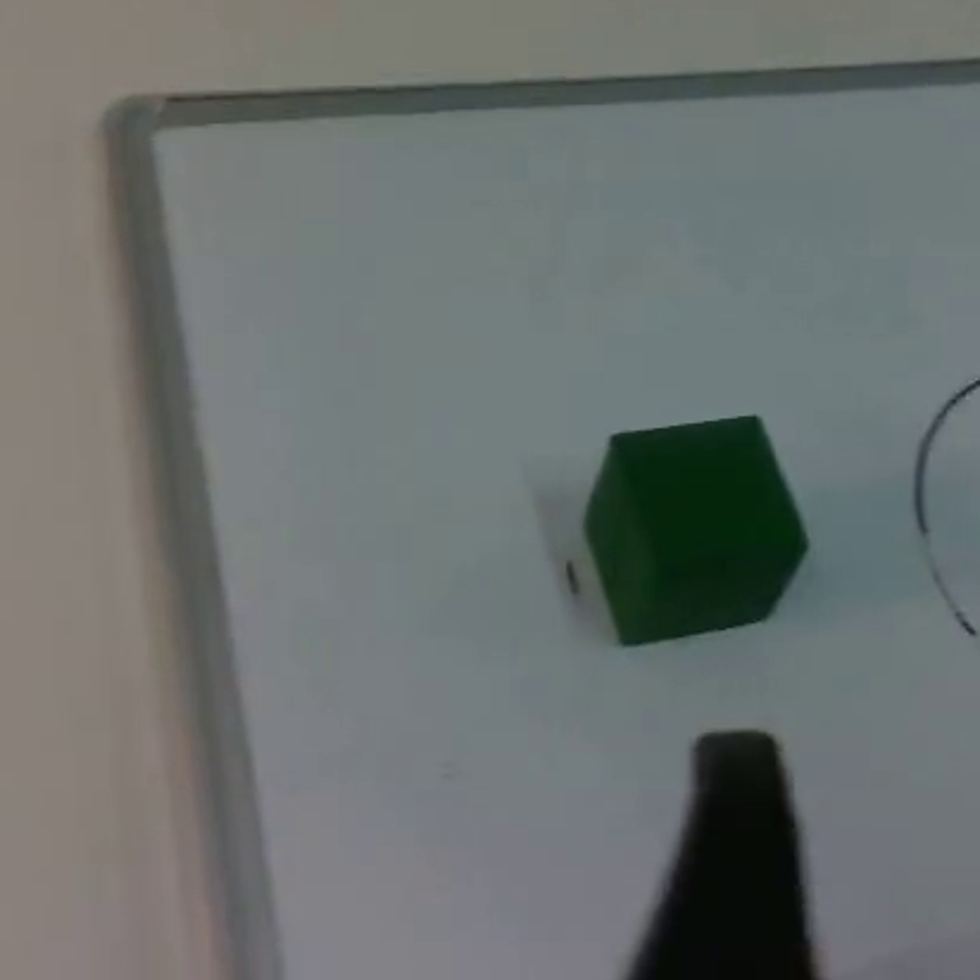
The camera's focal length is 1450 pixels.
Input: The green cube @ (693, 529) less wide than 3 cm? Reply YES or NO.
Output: NO
